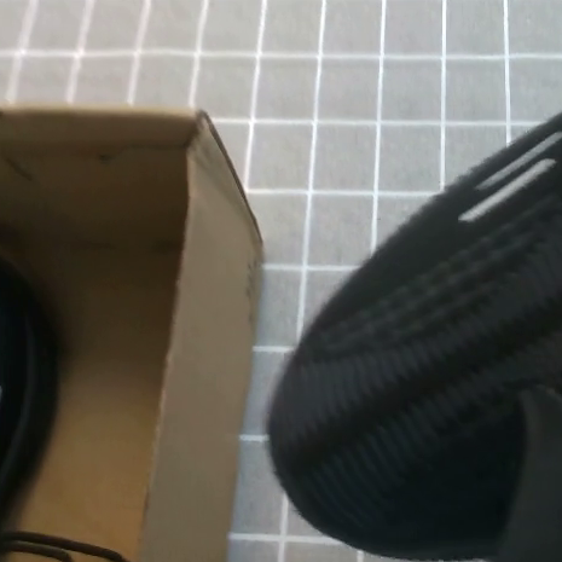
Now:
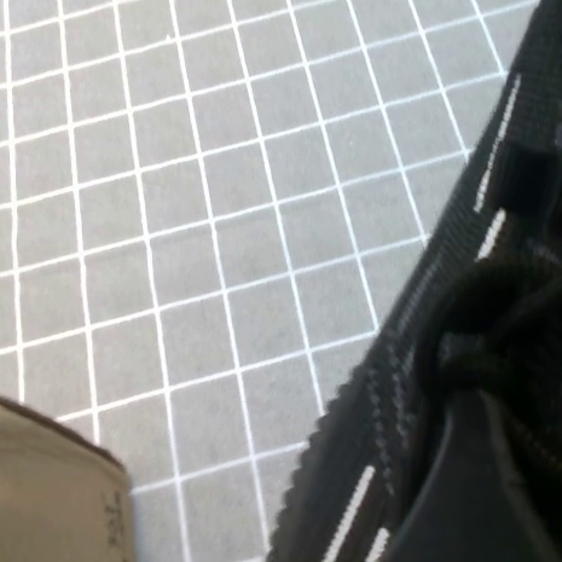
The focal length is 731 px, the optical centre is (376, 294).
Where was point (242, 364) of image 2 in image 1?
[380, 189]
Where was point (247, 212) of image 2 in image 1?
[416, 57]
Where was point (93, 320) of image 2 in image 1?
[258, 116]
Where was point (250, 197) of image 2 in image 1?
[422, 45]
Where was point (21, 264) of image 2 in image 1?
[203, 48]
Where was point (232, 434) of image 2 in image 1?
[359, 244]
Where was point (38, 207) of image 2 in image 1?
[227, 3]
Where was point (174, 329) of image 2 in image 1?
[327, 143]
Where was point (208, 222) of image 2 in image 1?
[378, 58]
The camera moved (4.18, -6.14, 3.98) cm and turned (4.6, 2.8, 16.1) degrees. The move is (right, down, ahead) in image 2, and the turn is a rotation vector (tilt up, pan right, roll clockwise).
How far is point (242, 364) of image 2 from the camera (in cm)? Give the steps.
Match in image 1: (380, 189)
Lens distortion: small
Corrected for the turn = (380, 189) rotated by (-4.6, -2.8, -16.1) degrees = (324, 255)
Shift in y = 255 - 364 = -109 px
Pixels from centre = 255 - 294 = -39 px
Depth = (focal length * move down - pixels from centre * move ahead) / shift = (731 * (-6.14) - (-39) * 3.98) / (-109) = (-4488.34 - (-155.22)) / (-109) = -4333.12 / (-109) = 39.8 cm
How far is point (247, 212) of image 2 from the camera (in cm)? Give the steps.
Match in image 1: (416, 57)
Lens distortion: small
Corrected for the turn = (416, 57) rotated by (-4.6, -2.8, -16.1) degrees = (322, 123)
Shift in y = 123 - 212 = -89 px
Pixels from centre = 123 - 294 = -171 px
Depth = (focal length * move down - pixels from centre * move ahead) / shift = (731 * (-6.14) - (-171) * 3.98) / (-89) = (-4488.34 - (-680.58)) / (-89) = -3807.76 / (-89) = 42.8 cm
